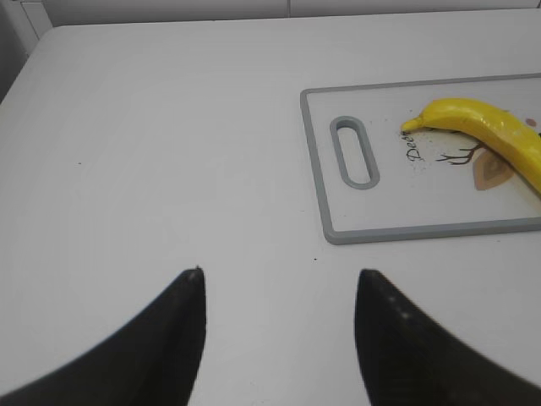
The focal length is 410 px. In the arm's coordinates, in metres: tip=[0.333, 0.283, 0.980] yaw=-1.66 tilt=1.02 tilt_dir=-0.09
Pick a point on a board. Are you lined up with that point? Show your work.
Board: at (321, 169)
Spot straight below the gripper: below the picture
Gap right in the picture ≈ 0.048 m
Gap up in the picture ≈ 0.243 m
Picture right, in the arm's axes = (cos(yaw), sin(yaw)) = (cos(-1.66), sin(-1.66)) = (-0.089, -0.996)
Picture up, in the arm's axes = (-sin(yaw), cos(yaw)) = (0.996, -0.089)
Move = gap right × picture right + gap up × picture up = 0.048 × (-0.089, -0.996) + 0.243 × (0.996, -0.089) = (0.238, -0.069) m
Target = tip + move = (0.333, 0.283) + (0.238, -0.069) = (0.571, 0.214) m
Distance to move = √(0.238² + (-0.069)²) = 0.248 m
Lined up (within 0.02 m)? 0.248 ≥ 0.02, so no
